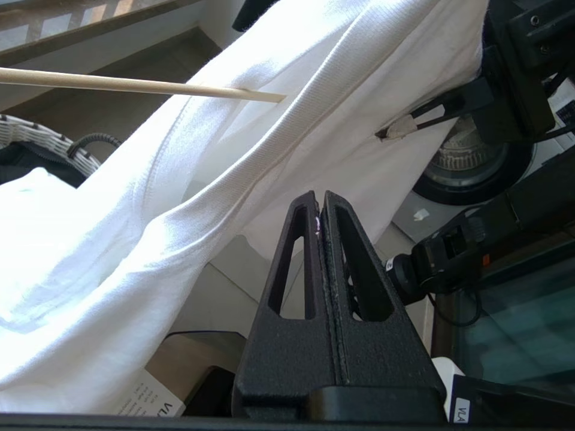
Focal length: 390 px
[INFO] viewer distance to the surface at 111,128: 112.2 cm
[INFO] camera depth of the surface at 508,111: 23.5 cm
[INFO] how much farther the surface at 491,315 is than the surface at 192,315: 71.9 cm
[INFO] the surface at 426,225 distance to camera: 170.0 cm
